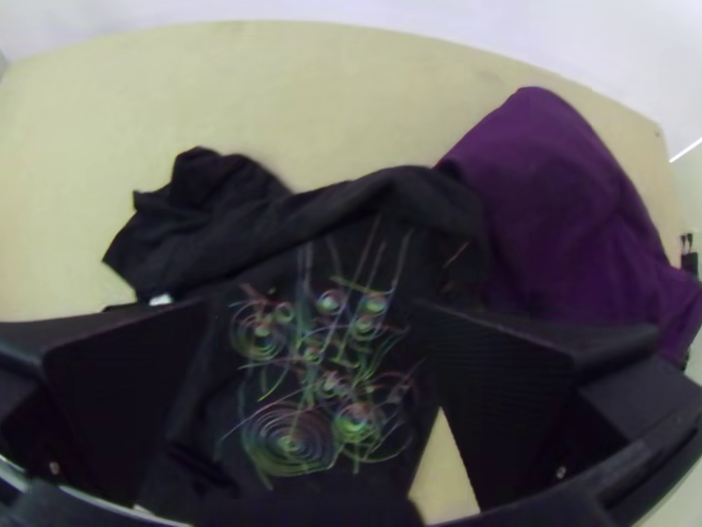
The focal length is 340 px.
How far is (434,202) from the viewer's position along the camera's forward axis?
201mm

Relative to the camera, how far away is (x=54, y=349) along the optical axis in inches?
1.50

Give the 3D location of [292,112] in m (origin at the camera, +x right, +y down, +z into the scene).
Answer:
(-0.053, -0.142, 0.291)

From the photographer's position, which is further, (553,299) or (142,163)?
(142,163)

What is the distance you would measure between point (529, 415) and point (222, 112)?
33.9 cm

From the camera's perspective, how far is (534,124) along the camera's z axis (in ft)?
0.71

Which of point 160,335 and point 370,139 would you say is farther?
point 370,139

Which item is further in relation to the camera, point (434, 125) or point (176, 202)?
point (434, 125)

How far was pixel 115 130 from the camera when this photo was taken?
0.29m

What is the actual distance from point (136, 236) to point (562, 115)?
395 millimetres

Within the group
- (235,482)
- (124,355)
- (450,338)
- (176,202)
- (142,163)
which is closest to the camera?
(124,355)

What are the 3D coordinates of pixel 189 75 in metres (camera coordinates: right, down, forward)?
(-0.177, -0.208, 0.299)

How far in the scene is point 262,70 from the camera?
299 millimetres

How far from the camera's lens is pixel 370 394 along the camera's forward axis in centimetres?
22.1

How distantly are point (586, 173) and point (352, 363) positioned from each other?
0.22 metres

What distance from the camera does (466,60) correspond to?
301 millimetres

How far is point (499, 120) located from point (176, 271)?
27.3cm

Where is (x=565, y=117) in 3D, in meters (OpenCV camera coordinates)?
(0.191, -0.116, 0.226)

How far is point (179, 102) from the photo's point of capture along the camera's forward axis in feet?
0.97

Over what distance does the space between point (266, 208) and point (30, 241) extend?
331 mm

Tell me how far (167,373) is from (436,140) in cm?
28.5

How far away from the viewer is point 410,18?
341 mm

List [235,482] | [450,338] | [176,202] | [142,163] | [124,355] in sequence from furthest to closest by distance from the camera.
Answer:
[142,163] → [176,202] → [235,482] → [450,338] → [124,355]
